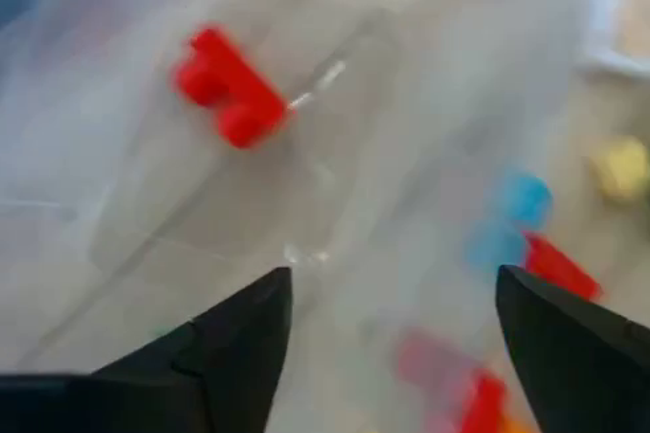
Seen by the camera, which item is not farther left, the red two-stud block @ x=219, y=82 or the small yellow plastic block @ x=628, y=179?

The small yellow plastic block

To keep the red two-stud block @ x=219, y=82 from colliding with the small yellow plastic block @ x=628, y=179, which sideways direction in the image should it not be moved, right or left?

Right

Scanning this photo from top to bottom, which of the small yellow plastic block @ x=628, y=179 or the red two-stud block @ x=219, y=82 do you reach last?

The small yellow plastic block

